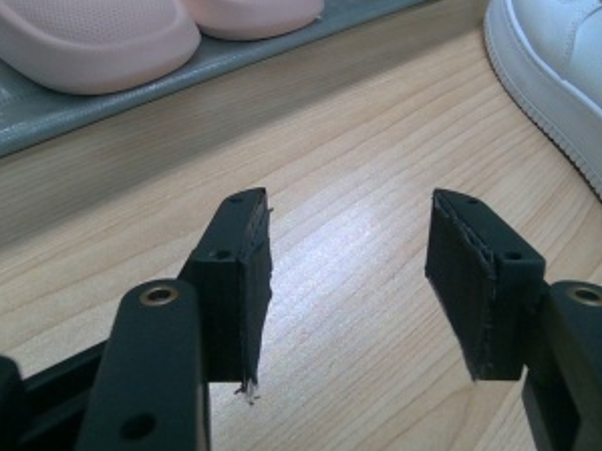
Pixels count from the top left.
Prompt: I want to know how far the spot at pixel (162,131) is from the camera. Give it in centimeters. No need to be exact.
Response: The depth is 22 cm.

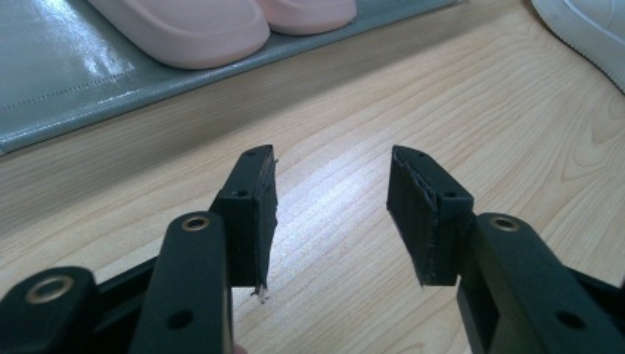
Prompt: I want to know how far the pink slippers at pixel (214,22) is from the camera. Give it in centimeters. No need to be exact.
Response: The depth is 20 cm.

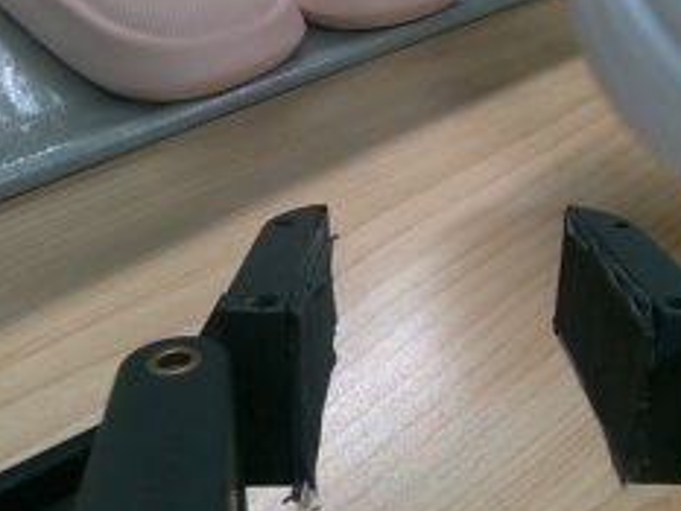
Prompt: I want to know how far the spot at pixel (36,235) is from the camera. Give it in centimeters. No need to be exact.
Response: The depth is 21 cm.

